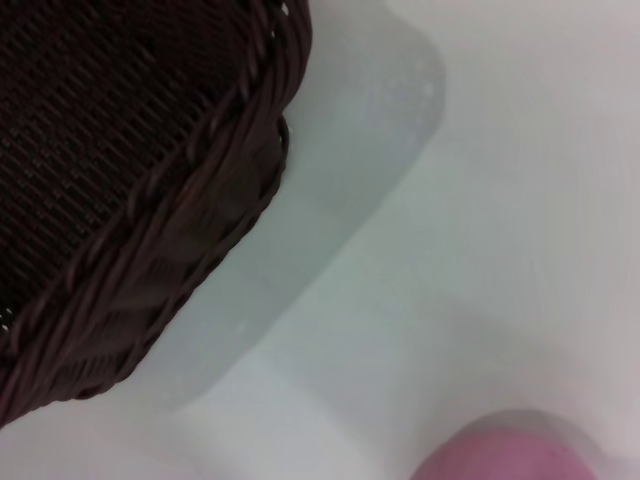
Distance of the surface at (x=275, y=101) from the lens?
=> about 7.2 inches
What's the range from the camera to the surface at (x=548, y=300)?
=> about 10.7 inches
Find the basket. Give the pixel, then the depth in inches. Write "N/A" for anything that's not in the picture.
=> (x=120, y=160), 11.6 inches
